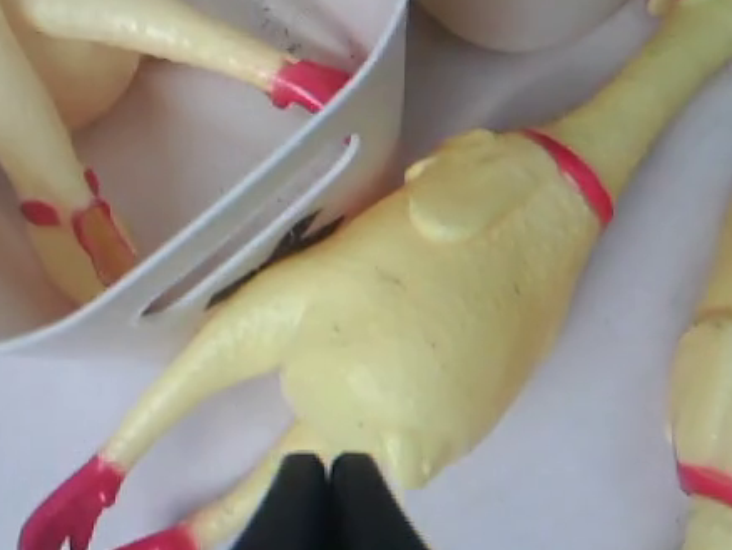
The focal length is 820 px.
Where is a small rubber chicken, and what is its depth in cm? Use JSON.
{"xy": [403, 330], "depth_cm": 24.2}
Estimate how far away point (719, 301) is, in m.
0.268
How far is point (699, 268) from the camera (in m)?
0.313
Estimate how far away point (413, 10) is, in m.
0.347
